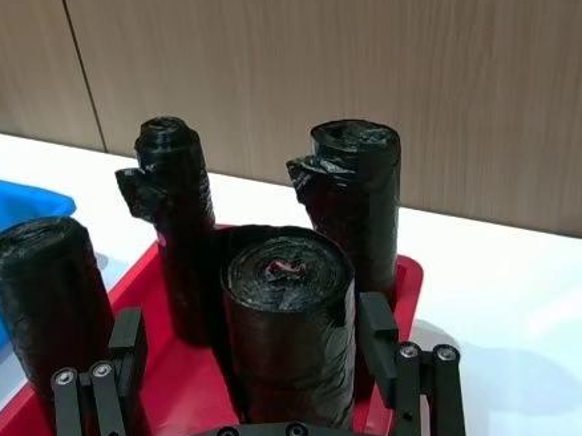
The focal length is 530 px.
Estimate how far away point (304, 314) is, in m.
0.165
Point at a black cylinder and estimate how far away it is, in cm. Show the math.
Pixel: (287, 285)
Edge pixels: (227, 327), (354, 327)
Size in the image = 354 − 227 = 127 px
Real size ≈ 4.4 cm
Depth = focal length × real size / size in the image = 530 × 4.4 / 127 = 18.4 cm
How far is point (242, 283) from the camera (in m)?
0.181
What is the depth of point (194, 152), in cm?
30.8
